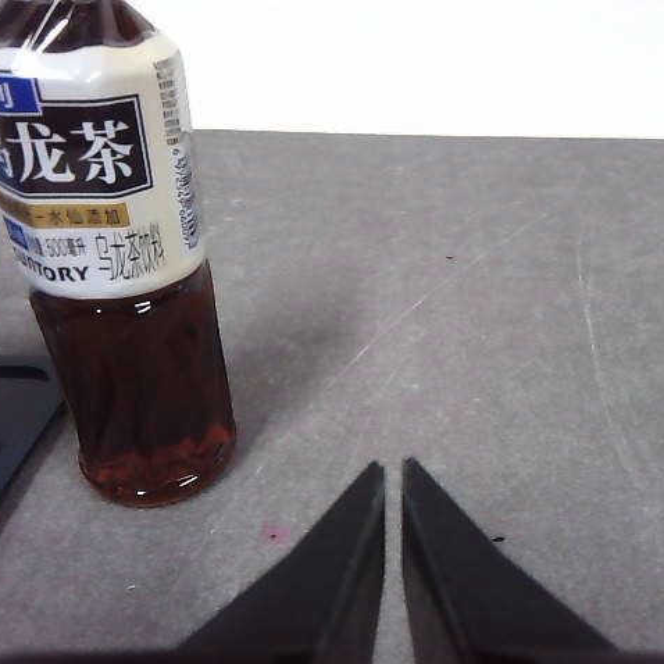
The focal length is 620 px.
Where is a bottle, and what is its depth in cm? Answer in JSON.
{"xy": [71, 84], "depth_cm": 16.9}
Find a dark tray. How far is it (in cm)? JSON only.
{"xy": [7, 396], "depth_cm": 30.5}
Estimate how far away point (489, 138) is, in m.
0.690
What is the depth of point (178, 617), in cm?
21.9
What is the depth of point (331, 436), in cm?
29.5
